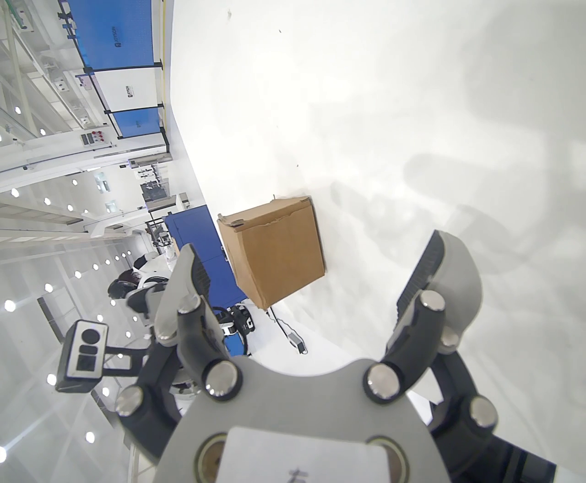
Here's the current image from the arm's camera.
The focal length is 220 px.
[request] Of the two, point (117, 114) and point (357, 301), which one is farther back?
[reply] point (117, 114)
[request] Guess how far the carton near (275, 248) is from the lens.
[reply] 19.9 cm
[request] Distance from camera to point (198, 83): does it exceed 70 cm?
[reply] no
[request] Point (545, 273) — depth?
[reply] 9.5 cm
